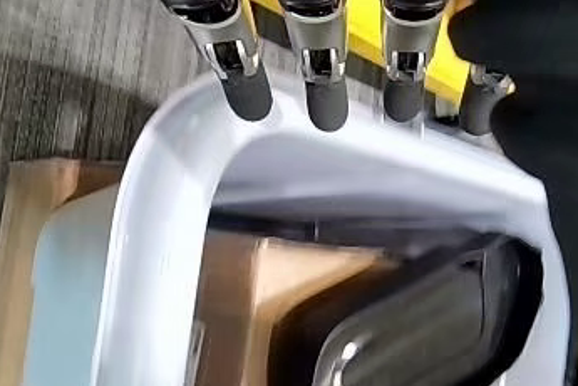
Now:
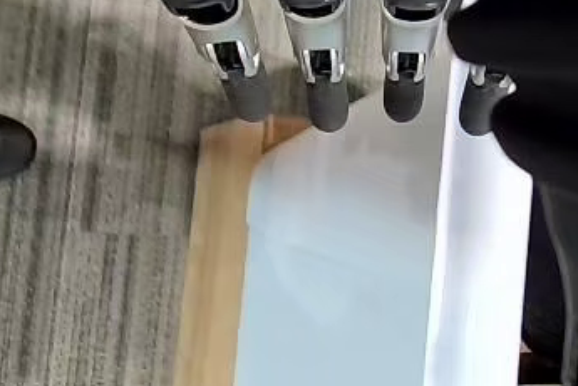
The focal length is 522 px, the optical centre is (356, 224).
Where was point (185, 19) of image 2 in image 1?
on the gripper
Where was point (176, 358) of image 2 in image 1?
out of view
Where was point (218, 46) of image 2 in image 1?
on the gripper
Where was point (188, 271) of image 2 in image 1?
out of view
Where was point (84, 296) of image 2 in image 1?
out of view
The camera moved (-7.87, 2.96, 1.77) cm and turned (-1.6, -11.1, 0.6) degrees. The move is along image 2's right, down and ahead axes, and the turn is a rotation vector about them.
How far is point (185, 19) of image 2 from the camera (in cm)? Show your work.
In image 1: it moves with the camera, so can't triangulate
Depth ≈ 12.2 cm
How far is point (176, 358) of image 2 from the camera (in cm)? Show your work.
In image 1: out of view, so can't triangulate
Depth ≈ 59.6 cm
